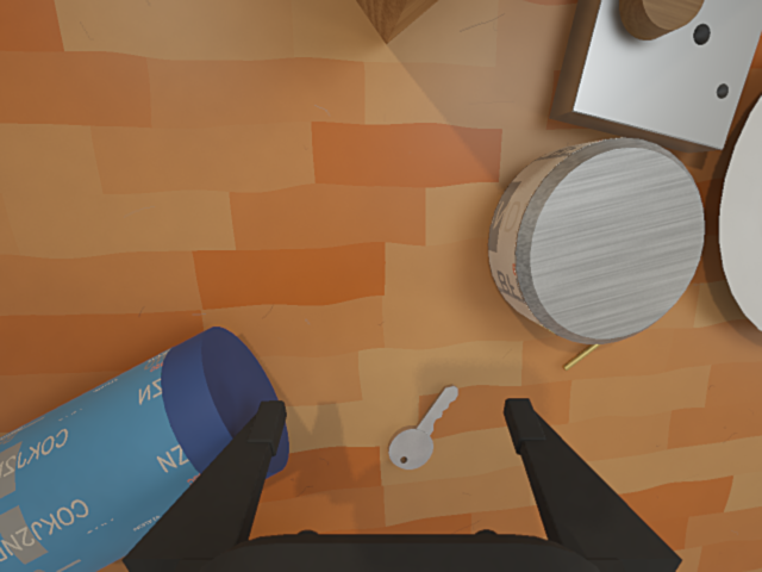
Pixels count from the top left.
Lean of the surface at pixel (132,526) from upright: 71 deg
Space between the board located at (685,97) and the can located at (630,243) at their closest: 0.8 cm
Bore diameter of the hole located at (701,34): 0.8 cm
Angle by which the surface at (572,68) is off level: 90 deg
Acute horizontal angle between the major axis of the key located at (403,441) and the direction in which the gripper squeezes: 45 deg
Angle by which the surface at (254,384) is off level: 90 deg
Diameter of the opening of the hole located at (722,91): 0.6 cm
